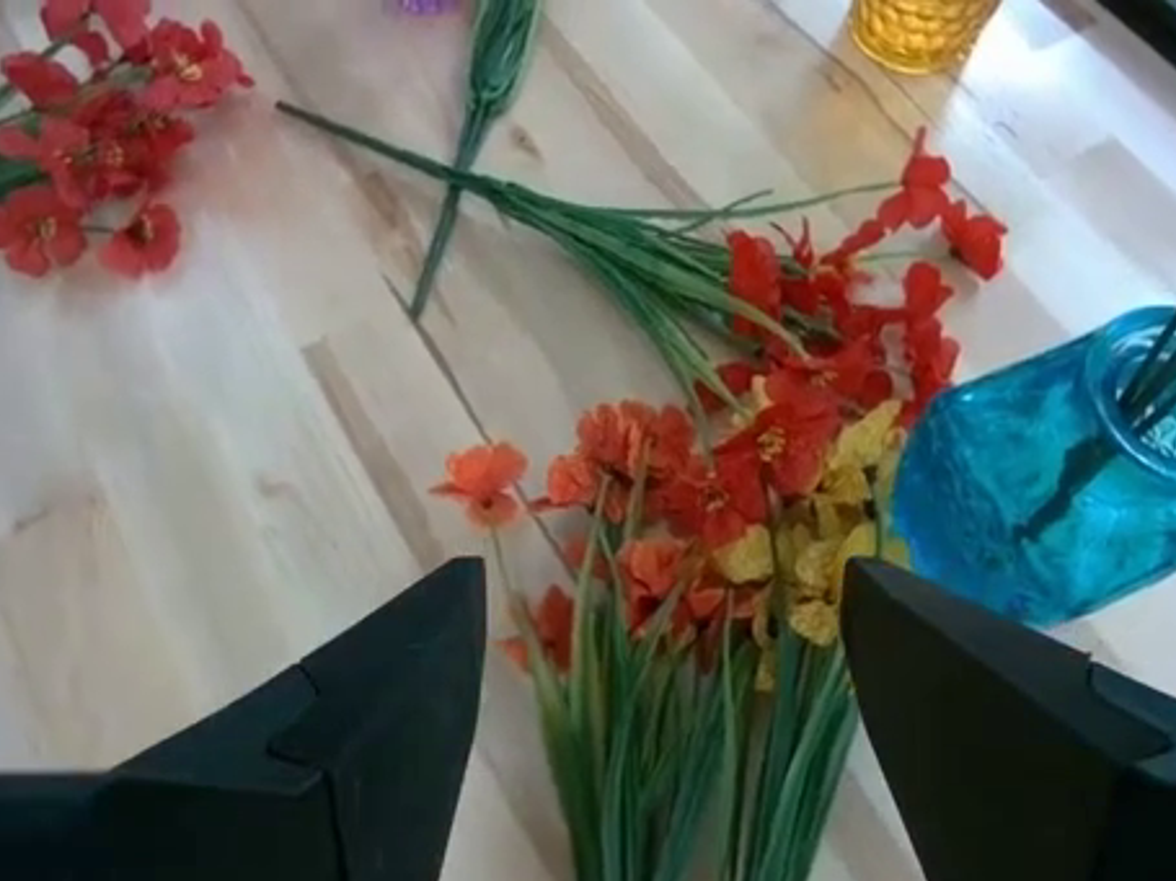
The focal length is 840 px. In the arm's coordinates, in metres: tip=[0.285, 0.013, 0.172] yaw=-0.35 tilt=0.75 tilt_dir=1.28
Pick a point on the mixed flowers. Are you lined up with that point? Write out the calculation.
Mixed flowers: at (724, 556)
Going straight down, the gripper lands at: (670, 718)
Offset right in the picture ≈ 0.017 m
Offset up in the picture ≈ 0.046 m
Picture right, in the arm's axes = (cos(yaw), sin(yaw)) = (cos(-0.35), sin(-0.35)) = (0.939, -0.343)
Picture up, in the arm's axes = (-sin(yaw), cos(yaw)) = (0.343, 0.939)
Move = offset right · picture right + offset up · picture up = 0.017 · (0.939, -0.343) + 0.046 · (0.343, 0.939) = (0.032, 0.037) m
Target = tip + move = (0.285, 0.013) + (0.032, 0.037) = (0.317, 0.050) m
Length of the move = √(0.032² + 0.037²) = 0.049 m
Lined up (within 0.02 m)? 0.049 ≥ 0.02, so no
